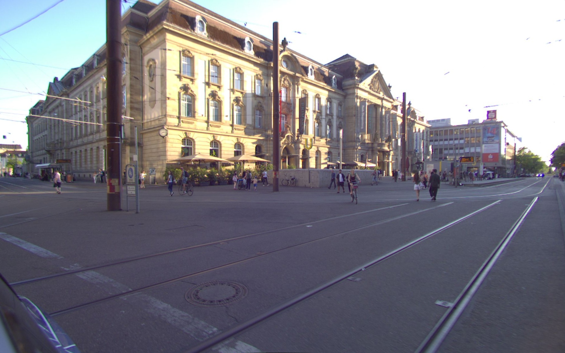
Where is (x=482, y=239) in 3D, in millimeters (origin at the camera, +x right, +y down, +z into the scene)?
(4845, 1467, 6967)

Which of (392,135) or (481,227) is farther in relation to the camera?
(392,135)

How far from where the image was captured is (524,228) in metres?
8.43

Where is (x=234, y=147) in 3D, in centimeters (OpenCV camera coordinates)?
(-586, -374, 3995)

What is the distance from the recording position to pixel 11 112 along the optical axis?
2206cm

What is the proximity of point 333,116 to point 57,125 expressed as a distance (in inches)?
2291

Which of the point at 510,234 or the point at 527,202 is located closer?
the point at 510,234

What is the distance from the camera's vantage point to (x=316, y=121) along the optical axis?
52756 mm

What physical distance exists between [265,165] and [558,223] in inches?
1396

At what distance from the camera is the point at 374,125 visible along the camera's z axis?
67.2 meters

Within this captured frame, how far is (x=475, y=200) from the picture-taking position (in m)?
17.3

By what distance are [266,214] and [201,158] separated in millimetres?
21080

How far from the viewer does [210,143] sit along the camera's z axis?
37079mm

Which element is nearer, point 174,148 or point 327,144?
point 174,148

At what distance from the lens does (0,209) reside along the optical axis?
12.1 m

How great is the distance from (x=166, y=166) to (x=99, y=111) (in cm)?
2228

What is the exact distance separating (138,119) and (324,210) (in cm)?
3192

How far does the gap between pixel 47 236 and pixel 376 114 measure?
223 ft

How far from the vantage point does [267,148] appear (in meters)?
43.6

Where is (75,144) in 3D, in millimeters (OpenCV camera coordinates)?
(-38287, -5678, 55370)

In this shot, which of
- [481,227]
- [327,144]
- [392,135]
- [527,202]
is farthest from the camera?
[392,135]

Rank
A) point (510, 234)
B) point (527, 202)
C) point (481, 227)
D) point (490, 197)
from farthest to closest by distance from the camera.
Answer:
point (490, 197) → point (527, 202) → point (481, 227) → point (510, 234)

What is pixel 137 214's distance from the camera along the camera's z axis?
10.5 metres
